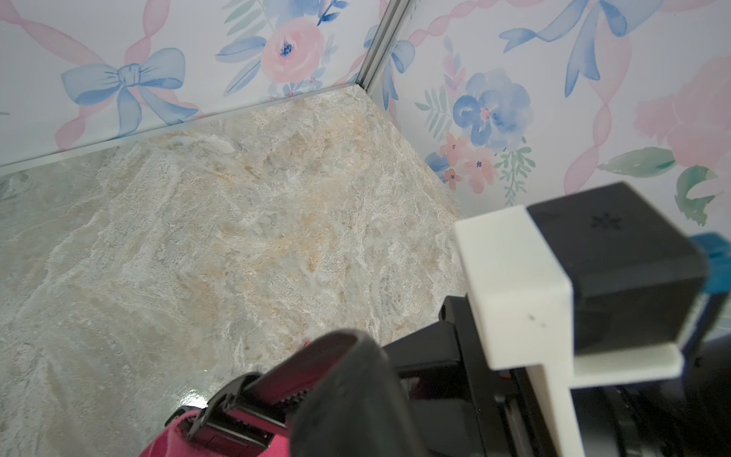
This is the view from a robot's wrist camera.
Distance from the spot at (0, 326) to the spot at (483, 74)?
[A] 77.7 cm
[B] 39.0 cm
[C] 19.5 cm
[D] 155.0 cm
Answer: A
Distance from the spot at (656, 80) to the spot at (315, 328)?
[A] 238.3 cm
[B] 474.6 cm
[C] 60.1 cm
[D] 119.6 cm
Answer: C
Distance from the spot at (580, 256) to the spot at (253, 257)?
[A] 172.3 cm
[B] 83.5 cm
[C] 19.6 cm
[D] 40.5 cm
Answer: D
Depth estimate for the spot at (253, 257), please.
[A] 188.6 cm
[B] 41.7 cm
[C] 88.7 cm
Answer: B
